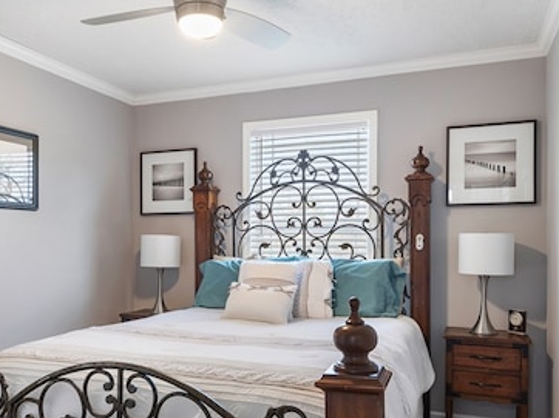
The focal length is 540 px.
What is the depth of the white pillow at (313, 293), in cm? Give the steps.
Edges: (317, 260), (315, 319)
True size ≈ 38.9 cm
Size in pixels = √((317 − 315)² + (319 − 260)²) = 59 px
Distance from the camera = focal length × true size ÷ size in pixels = 540 × 38.9 ÷ 59 = 356.0 cm
